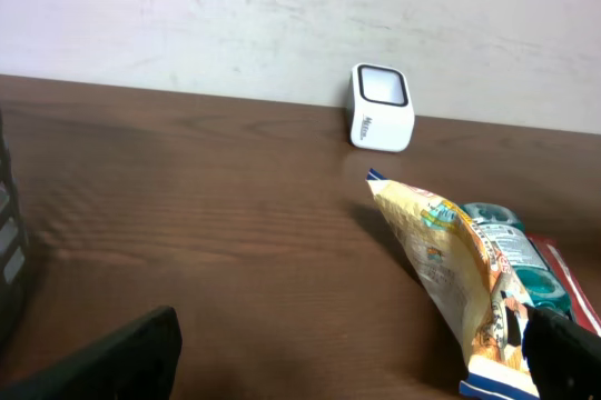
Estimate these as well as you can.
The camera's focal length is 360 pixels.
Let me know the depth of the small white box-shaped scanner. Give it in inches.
Around 19.5 inches.

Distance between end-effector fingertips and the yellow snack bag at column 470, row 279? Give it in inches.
It measures 6.8 inches.

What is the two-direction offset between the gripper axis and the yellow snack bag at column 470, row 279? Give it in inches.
Move the gripper 3.2 inches right and 3.3 inches down.

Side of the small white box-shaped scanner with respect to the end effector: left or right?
Looks like right.

